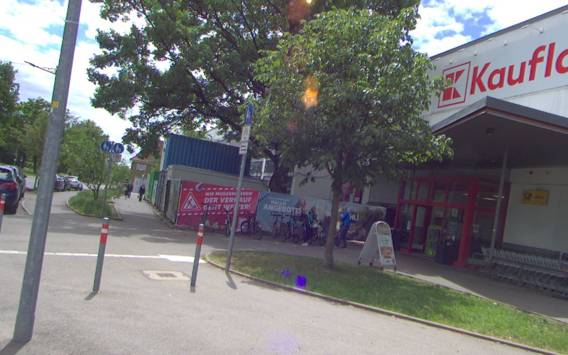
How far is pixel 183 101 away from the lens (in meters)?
20.7

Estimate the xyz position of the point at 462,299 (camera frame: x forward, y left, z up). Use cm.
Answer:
(909, -374, -246)

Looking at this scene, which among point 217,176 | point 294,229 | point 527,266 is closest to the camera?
point 527,266

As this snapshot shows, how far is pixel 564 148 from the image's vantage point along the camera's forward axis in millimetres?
13362

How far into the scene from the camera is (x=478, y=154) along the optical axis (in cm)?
1674

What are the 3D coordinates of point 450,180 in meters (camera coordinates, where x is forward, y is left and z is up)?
(19.01, -7.18, -0.16)

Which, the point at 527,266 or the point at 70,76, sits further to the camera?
the point at 527,266

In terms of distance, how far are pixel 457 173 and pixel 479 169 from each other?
143cm

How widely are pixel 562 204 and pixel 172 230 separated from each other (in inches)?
584

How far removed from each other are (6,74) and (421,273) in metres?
73.1

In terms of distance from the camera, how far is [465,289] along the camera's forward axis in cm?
1118

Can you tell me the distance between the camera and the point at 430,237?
22.3 meters

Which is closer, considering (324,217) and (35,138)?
(324,217)

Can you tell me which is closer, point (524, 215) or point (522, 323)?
point (522, 323)

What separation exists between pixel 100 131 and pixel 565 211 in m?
21.1

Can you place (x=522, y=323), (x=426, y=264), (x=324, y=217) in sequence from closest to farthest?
(x=522, y=323), (x=426, y=264), (x=324, y=217)

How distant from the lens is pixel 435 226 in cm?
2218

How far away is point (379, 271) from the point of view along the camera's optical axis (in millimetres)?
12638

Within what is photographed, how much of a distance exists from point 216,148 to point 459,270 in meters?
20.4

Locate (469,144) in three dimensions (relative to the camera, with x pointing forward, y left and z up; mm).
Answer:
(15183, -6373, 1070)

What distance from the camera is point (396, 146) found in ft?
31.7

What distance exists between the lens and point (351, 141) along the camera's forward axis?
9.14m

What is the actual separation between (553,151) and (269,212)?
1138 centimetres
